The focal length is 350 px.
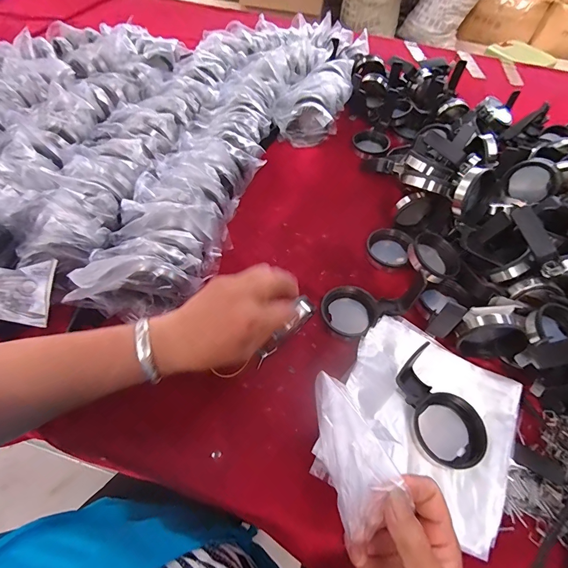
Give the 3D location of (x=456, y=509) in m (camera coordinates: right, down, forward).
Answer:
(0.162, 0.212, 0.329)

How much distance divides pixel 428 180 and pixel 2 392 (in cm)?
53.7

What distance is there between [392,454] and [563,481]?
0.566 ft

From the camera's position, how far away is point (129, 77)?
0.661 metres

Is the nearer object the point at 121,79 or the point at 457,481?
the point at 457,481

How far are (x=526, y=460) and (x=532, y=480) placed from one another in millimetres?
20

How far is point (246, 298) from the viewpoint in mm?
303

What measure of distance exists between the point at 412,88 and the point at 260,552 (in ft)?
2.877

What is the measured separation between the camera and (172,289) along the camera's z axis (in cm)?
40.8

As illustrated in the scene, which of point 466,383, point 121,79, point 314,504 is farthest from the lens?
point 121,79

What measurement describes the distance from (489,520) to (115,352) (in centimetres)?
37.0

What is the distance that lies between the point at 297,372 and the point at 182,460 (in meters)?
0.151

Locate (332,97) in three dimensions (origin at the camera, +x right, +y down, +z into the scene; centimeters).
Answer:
(9.2, -35.5, 66.7)

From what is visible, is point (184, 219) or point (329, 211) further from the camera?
point (329, 211)

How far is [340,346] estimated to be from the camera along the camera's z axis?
436 millimetres

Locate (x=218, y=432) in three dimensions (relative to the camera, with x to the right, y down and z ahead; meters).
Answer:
(-0.068, 0.156, 0.368)

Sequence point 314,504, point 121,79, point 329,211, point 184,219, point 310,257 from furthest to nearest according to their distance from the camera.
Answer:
point 121,79 → point 329,211 → point 310,257 → point 184,219 → point 314,504

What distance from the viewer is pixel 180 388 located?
38.5 centimetres

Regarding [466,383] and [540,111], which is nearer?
[466,383]

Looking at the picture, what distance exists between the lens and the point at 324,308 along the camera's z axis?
0.457m

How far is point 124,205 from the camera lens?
1.503 ft

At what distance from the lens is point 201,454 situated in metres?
0.355

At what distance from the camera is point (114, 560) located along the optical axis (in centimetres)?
23.7
